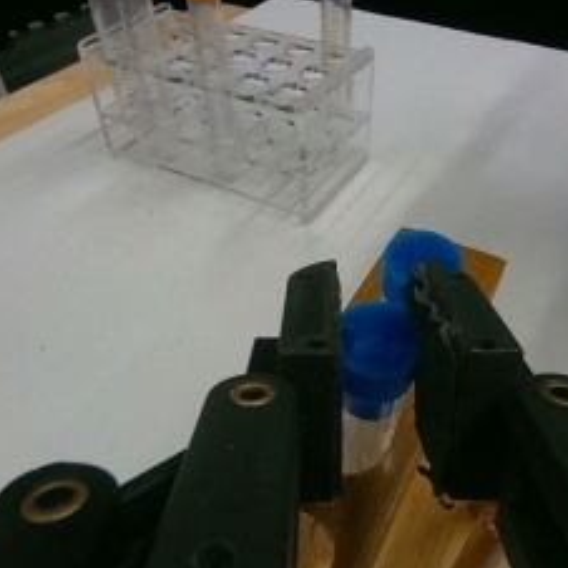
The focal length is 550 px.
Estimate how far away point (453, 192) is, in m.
0.335
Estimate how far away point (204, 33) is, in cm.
27.5
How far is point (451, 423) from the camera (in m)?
0.074
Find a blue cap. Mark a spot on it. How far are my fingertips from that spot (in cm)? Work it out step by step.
Where the fingertips would meet: pixel (374, 323), depth: about 11.2 cm
Blue cap: pixel (378, 325), depth: about 9.2 cm
Forward = object depth - fingertip depth = 9.2 - 11.2 = -2.0 cm
Right of the fingertips: about -0.1 cm
Down from the fingertips: about -0.1 cm
Straight-line distance = sqrt(forward^2 + right^2 + down^2) = sqrt((-2.0)^2 + (-0.1)^2 + (-0.1)^2) = 2.0 cm
